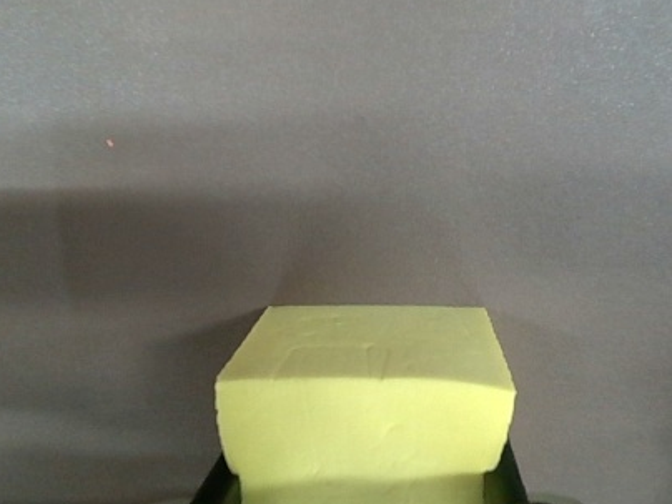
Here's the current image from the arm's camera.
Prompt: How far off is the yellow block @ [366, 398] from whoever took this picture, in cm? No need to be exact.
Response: 13

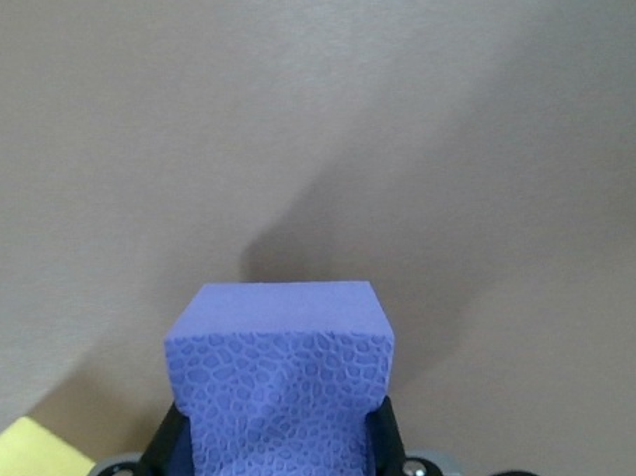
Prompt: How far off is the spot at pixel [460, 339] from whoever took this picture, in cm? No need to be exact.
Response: 22

